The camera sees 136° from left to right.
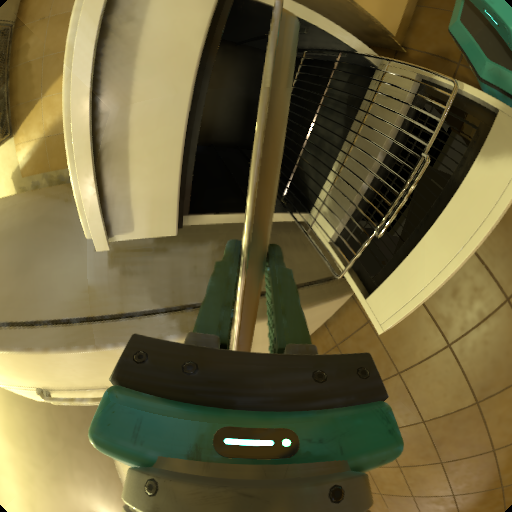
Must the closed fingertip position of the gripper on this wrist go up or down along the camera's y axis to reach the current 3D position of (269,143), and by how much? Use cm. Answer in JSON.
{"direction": "up", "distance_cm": 6.1}

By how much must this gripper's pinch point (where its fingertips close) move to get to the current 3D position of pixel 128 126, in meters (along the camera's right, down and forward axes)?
(-0.197, -0.198, 0.084)

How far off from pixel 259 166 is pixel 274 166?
0.041ft

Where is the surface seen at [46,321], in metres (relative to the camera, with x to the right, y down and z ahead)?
(-0.520, 0.163, 0.335)

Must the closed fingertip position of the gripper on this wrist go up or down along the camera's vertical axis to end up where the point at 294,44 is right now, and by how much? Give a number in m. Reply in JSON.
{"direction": "up", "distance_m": 0.125}

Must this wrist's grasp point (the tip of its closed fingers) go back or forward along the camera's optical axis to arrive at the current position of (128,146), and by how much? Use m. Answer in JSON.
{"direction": "forward", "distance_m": 0.108}

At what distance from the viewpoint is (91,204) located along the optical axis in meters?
0.288

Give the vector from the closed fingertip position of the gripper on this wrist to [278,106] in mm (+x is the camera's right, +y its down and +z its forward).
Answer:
(15, -82, -66)

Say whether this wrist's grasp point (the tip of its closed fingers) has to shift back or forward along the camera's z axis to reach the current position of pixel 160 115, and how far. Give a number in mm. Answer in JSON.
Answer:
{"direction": "forward", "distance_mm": 94}

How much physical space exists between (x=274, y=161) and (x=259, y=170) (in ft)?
0.043

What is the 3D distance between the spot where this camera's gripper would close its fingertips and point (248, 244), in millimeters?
38

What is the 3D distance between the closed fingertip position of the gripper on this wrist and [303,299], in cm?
48.6

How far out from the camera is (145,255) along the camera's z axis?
0.567 metres

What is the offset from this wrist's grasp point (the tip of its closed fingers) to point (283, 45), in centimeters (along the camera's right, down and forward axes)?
(1.8, -12.0, -8.6)

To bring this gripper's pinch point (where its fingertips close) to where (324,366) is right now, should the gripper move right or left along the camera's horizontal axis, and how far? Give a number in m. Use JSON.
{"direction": "right", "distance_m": 0.023}

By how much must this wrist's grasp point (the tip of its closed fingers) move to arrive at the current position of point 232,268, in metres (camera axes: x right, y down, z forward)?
(-0.012, 0.011, -0.044)

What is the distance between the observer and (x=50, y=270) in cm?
41.9

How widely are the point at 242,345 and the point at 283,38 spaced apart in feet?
0.771

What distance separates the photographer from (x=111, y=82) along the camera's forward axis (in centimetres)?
18.7

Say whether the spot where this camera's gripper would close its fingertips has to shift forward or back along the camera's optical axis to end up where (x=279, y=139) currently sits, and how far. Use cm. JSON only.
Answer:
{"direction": "back", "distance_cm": 5.6}
